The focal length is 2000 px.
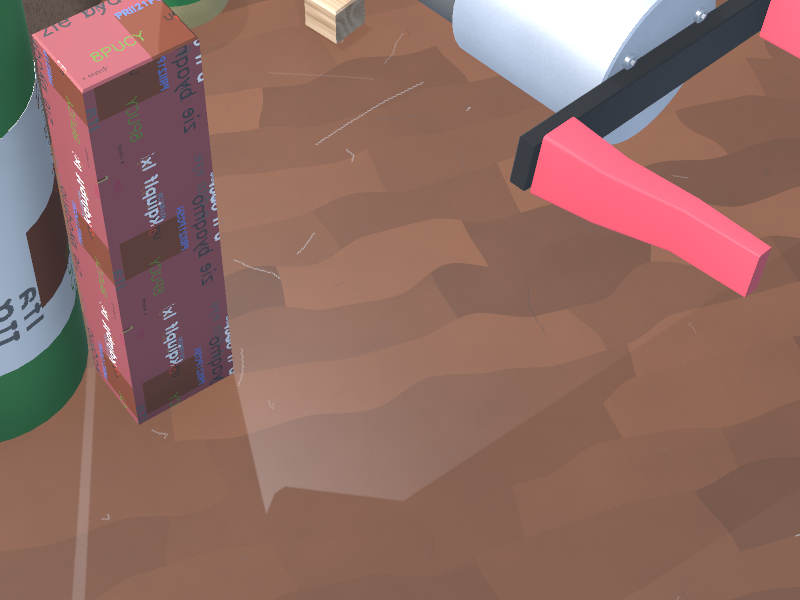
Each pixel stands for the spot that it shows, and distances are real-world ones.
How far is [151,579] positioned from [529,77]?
0.891ft

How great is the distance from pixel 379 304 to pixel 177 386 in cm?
9.5

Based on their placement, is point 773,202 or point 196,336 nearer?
point 196,336

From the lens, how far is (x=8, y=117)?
2.219 ft

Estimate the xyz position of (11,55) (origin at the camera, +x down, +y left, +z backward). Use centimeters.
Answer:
(-8.1, 12.9, -66.5)

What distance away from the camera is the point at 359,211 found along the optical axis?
2.838ft

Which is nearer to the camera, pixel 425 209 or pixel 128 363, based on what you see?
pixel 128 363

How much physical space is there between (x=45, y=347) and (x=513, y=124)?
0.816ft

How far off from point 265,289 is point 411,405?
8.6cm

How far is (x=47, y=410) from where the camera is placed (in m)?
0.790

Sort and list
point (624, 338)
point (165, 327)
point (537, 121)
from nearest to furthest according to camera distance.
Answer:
point (165, 327) → point (624, 338) → point (537, 121)

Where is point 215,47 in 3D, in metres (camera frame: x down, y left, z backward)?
(-0.117, 0.086, -0.930)

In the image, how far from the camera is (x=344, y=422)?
0.794 m

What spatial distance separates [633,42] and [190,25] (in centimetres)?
41.5

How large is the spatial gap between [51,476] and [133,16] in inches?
7.87

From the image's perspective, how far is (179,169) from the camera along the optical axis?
27.73 inches

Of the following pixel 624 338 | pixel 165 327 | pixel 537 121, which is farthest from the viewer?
pixel 537 121

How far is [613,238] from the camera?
2.806ft

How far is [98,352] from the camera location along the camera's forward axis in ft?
2.598

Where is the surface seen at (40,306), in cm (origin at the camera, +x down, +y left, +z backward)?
(0.2, 13.5, -74.9)

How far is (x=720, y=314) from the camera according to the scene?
829 mm

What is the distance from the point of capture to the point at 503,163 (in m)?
0.883
